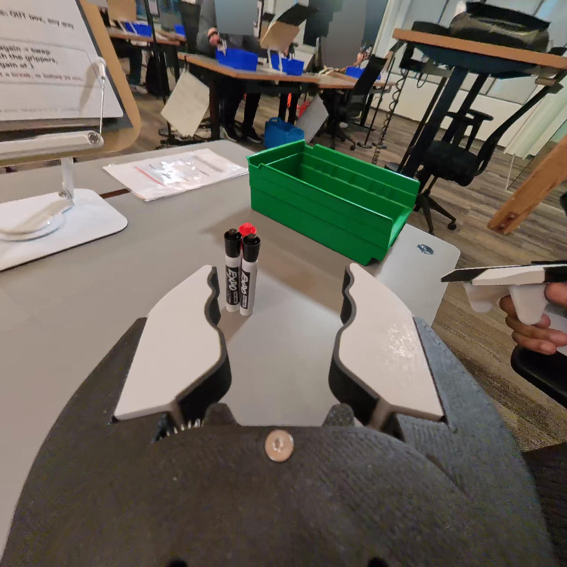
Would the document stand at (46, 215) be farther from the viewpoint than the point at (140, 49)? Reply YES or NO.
NO.
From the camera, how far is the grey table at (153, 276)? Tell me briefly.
Its depth is about 336 mm.
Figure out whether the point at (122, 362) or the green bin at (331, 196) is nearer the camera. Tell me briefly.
Pretty sure it's the point at (122, 362).
